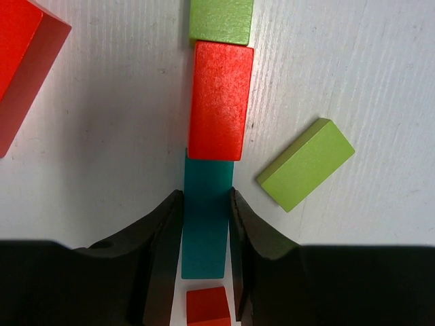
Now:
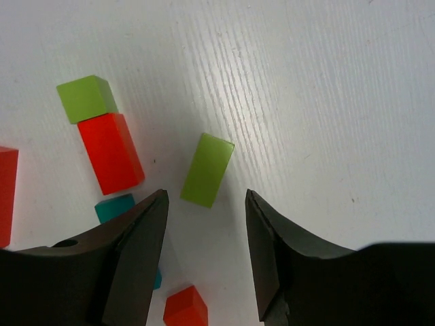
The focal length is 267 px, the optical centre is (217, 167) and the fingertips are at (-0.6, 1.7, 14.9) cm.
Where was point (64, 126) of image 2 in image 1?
[155, 23]
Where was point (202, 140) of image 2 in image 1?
[322, 127]
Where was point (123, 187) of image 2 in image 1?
[219, 156]
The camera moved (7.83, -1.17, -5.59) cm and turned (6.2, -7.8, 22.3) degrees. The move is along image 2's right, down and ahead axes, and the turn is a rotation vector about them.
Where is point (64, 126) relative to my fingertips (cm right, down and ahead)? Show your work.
Same point in image 1: (155, 23)
Lens distortion: small
Corrected for the turn = (155, 23) rotated by (-6.2, 7.8, -22.3) degrees = (153, 86)
Shift in x = 153 - 64 = 89 px
Pixels from centre = 153 - 217 = -64 px
Depth = (focal length · move right - pixels from centre · move ahead) / shift = (267 · 7.83 - (-64) · (-5.59)) / 89 = (2090.61 - 357.76) / 89 = 1732.85 / 89 = 19.5 cm
Right of the camera = (x - centre x) · depth / focal length = (64 - 217) · 19.5 / 267 = -11.2 cm
Down from the camera = (y - centre y) · depth / focal length = (126 - 167) · 19.5 / 267 = -3.0 cm
Offset = (right, down, depth) - fingertips = (-11.2, -3.0, 19.5) - (-0.6, 1.7, 14.9) = (-10.6, -4.7, 4.6) cm
Between the fingers? no
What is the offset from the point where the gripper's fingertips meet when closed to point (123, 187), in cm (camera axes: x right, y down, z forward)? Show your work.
Same point in image 1: (219, 156)
Lens distortion: small
Corrected for the turn = (219, 156) rotated by (-6.2, 7.8, -22.3) degrees = (256, 177)
Shift in x = 256 - 123 = 133 px
Pixels from centre = 256 - 217 = 39 px
Depth = (focal length · move right - pixels from centre · move ahead) / shift = (267 · 7.83 - 39 · (-5.59)) / 133 = (2090.61 - (-218.01)) / 133 = 2308.62 / 133 = 17.4 cm
Right of the camera = (x - centre x) · depth / focal length = (123 - 217) · 17.4 / 267 = -6.1 cm
Down from the camera = (y - centre y) · depth / focal length = (187 - 167) · 17.4 / 267 = 1.3 cm
Offset = (right, down, depth) - fingertips = (-6.1, 1.3, 17.4) - (-0.6, 1.7, 14.9) = (-5.5, -0.4, 2.5) cm
Between the fingers? no
